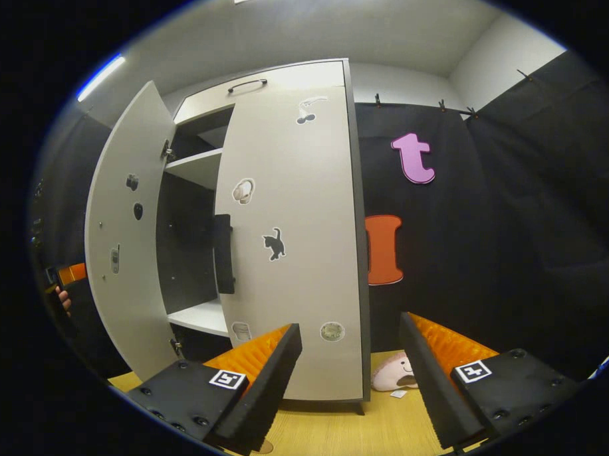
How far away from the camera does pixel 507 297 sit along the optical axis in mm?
559

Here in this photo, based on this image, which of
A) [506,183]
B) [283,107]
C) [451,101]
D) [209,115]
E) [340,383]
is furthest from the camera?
[451,101]

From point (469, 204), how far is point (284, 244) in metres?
0.86

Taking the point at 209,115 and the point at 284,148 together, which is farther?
the point at 209,115

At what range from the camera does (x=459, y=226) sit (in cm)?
74.0

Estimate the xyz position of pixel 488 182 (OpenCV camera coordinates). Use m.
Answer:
(0.855, -0.255, 0.700)

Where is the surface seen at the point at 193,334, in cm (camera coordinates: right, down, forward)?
(-38.5, 38.7, 54.8)

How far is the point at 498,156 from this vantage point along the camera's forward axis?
61.8 centimetres

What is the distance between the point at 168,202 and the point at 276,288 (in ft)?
1.48

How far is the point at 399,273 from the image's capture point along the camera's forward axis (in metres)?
0.79

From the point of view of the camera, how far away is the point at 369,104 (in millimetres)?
919

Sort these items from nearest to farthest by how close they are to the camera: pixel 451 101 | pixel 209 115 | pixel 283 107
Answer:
pixel 283 107 < pixel 209 115 < pixel 451 101

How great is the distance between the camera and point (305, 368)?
1.093 ft

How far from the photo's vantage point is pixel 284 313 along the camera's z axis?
34.6cm

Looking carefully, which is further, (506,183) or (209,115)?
(506,183)

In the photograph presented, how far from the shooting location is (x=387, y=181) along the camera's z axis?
82.9 cm

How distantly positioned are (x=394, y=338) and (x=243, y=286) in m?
0.81

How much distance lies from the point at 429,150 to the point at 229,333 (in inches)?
42.38

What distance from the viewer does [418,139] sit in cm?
82.4

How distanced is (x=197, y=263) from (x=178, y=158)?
393 millimetres

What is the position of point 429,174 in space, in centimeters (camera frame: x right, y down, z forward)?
(54.1, -27.4, 79.4)

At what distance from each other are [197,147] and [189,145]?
0.04 m

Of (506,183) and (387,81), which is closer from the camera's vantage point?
(506,183)
